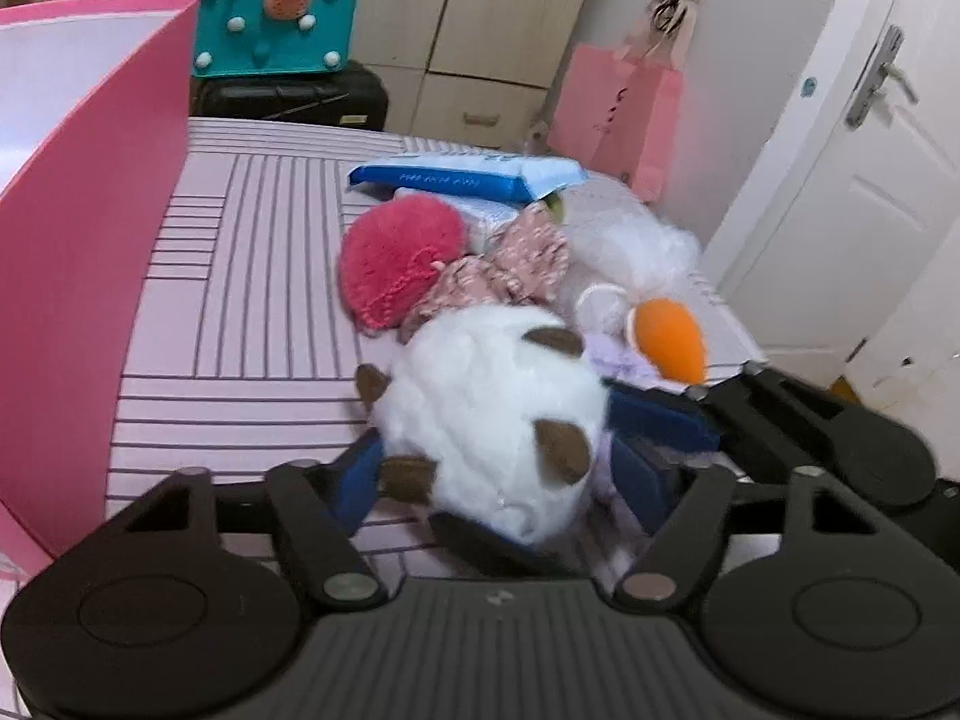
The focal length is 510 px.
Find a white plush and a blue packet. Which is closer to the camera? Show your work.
White plush: at (491, 418), depth ≈ 13.7 cm
Blue packet: at (464, 175), depth ≈ 27.0 cm
Depths: 13.7 < 27.0
Closer to the camera: white plush
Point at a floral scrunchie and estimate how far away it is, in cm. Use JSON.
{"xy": [505, 270], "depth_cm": 23.3}
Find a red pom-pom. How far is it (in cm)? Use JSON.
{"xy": [399, 253], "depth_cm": 21.5}
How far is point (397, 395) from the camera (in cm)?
14.8
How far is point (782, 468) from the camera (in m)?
0.13
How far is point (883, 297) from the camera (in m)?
1.18
